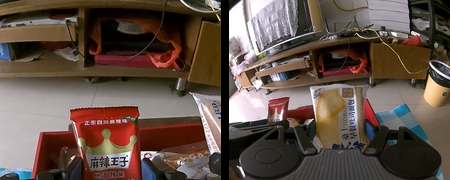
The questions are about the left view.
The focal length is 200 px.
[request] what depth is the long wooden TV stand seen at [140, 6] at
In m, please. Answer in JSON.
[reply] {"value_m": 0.609}
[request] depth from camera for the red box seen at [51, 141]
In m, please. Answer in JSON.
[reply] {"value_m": 0.238}
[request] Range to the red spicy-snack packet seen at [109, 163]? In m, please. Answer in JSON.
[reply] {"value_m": 0.142}
